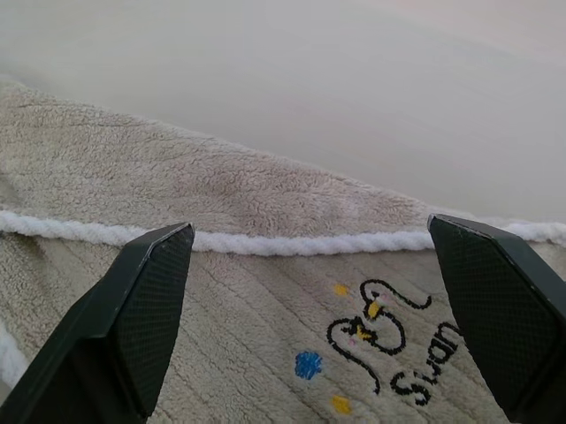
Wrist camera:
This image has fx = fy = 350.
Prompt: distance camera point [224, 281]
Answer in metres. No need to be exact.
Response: 0.13 m or so.

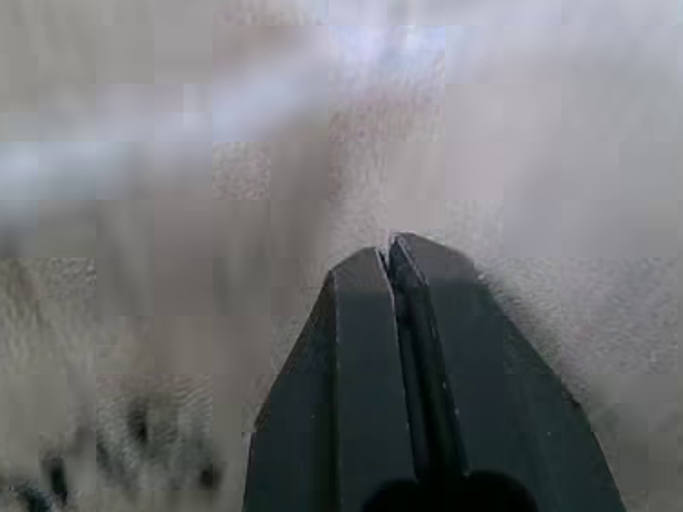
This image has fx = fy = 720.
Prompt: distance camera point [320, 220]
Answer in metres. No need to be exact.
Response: 0.10 m or so.

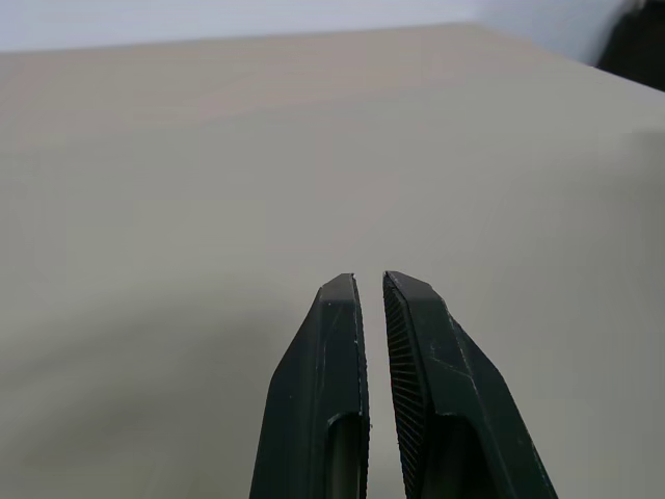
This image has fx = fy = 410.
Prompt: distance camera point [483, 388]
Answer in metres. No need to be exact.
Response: 0.06 m or so.

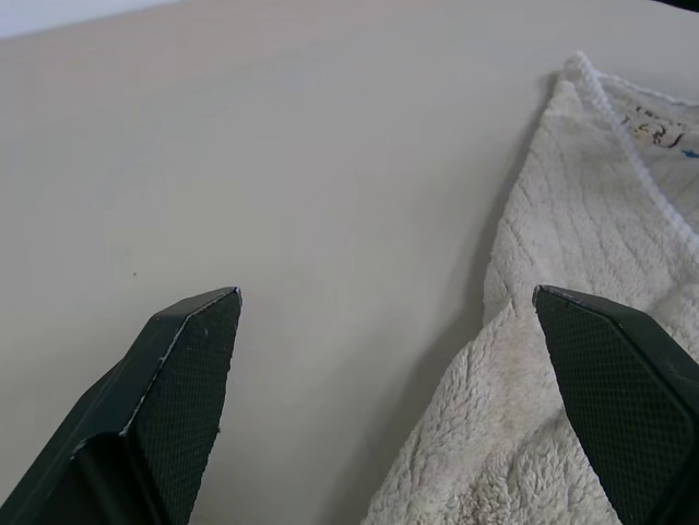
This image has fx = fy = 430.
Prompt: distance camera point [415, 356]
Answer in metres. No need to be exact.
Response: 0.16 m or so.

